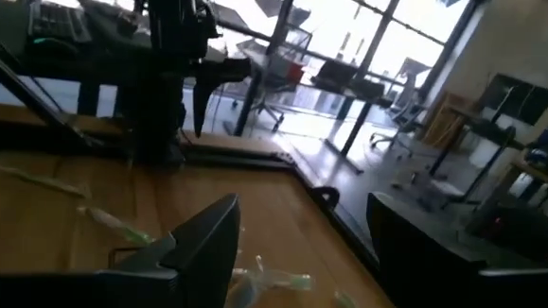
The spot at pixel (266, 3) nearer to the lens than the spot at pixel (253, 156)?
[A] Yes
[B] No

[B]

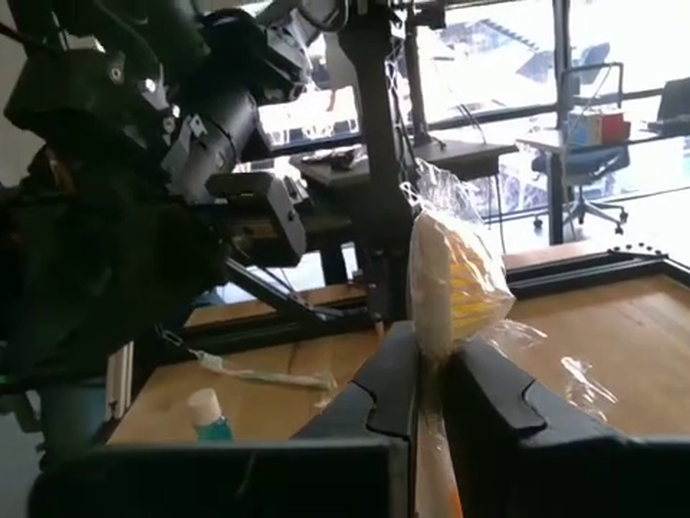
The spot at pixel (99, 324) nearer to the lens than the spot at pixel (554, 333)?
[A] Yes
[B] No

[A]

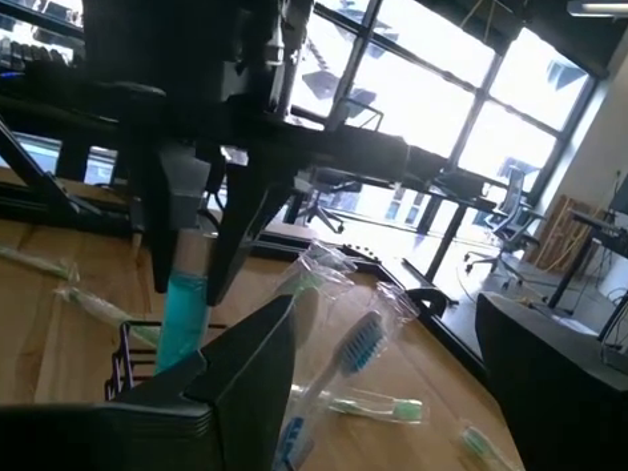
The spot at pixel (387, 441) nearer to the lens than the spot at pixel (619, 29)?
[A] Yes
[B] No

[A]

